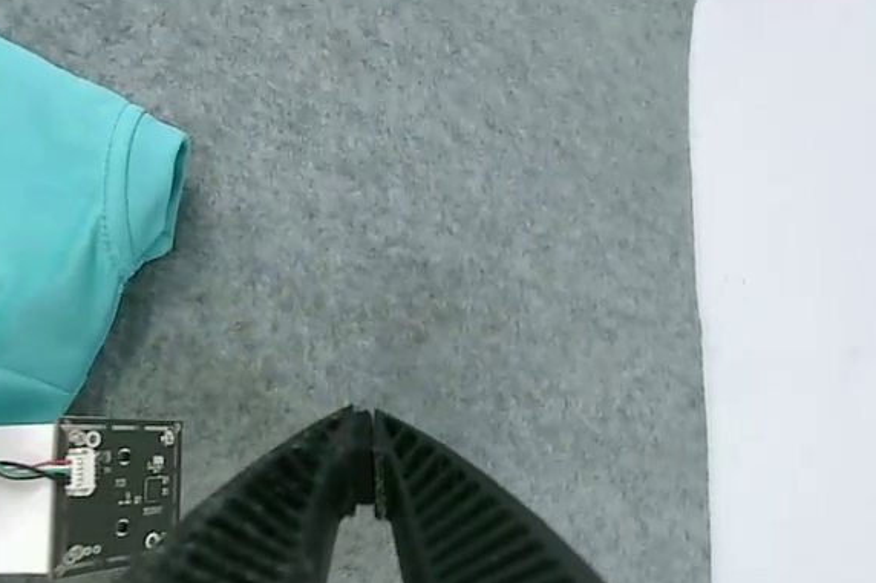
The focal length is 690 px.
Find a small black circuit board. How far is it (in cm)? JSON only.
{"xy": [106, 528], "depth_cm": 16.9}
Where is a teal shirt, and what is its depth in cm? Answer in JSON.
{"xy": [58, 178], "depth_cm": 28.5}
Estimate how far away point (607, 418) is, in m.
0.469
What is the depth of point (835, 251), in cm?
47.4
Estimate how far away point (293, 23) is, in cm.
37.6
